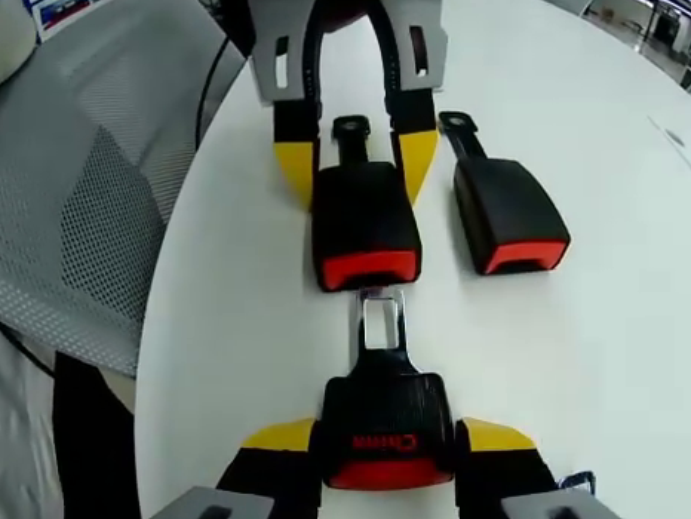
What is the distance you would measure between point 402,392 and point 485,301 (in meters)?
0.071

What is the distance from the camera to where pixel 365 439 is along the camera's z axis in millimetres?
99

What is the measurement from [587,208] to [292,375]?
0.771 feet

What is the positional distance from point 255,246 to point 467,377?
0.138m

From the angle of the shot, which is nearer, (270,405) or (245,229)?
(270,405)

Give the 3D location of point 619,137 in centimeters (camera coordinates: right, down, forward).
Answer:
(32.2, -16.2, 25.1)

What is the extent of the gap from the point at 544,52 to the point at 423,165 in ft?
1.647

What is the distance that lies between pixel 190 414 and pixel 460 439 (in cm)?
12.6

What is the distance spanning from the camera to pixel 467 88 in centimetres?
28.9

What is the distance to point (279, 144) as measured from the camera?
0.508 ft

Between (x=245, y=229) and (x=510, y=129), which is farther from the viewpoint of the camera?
(x=510, y=129)

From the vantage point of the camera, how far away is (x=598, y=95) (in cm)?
31.0

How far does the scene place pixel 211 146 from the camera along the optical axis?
0.841ft

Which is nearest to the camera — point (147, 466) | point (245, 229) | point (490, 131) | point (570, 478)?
point (570, 478)

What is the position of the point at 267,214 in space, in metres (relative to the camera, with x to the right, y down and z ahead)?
(-0.051, -0.030, 0.199)

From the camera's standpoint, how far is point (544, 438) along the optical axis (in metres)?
0.108

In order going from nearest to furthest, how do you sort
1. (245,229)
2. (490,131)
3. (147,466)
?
(147,466) → (245,229) → (490,131)

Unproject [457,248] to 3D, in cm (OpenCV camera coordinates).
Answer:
(6.3, -0.7, 17.2)

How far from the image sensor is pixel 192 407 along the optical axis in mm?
132

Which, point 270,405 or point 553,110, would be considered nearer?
point 270,405

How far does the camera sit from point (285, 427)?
0.311 feet

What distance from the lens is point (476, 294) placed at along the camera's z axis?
155mm

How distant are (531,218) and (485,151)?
0.348 ft
